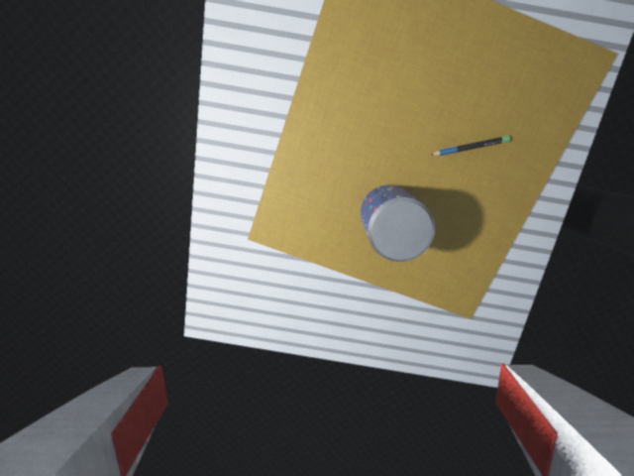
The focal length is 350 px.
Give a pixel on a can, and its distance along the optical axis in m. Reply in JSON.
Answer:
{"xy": [396, 223], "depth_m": 0.385}

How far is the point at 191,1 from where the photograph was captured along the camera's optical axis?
3.458ft

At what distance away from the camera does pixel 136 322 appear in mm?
1368

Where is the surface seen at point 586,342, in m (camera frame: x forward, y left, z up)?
(1.319, -1.011, -0.391)

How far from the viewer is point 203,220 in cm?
51.0

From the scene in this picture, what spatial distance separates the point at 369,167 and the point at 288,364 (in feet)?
3.639

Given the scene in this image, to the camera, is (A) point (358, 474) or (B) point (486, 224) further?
(A) point (358, 474)

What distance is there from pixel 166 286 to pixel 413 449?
121.6 cm

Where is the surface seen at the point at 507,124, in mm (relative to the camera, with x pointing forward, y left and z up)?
(455, -247, 147)

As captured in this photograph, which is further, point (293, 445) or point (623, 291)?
point (293, 445)

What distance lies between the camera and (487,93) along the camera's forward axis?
44.6cm

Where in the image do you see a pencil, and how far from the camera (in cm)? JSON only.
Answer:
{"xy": [472, 146], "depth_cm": 45.7}

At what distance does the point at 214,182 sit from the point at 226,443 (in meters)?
1.427

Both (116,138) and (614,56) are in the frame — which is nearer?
(614,56)

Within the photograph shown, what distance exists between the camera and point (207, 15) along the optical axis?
436 millimetres

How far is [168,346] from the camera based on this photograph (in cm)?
139.2

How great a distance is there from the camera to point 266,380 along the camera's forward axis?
1419 mm

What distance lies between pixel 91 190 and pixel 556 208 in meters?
1.346

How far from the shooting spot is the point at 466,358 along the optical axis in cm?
55.6
